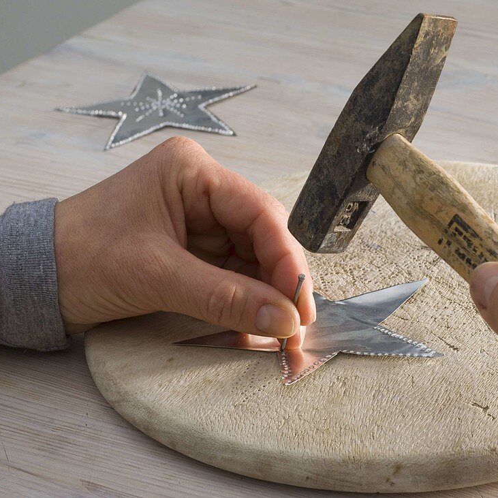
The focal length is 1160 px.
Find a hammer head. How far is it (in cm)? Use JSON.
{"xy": [364, 130], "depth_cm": 45.2}
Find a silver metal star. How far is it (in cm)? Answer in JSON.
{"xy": [334, 334], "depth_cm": 47.7}
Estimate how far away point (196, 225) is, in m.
0.491
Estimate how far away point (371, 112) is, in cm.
45.0
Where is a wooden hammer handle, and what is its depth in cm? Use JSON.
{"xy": [447, 212], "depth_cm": 43.3}
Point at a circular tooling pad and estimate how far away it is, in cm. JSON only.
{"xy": [377, 392], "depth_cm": 44.7}
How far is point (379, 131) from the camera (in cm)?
45.2
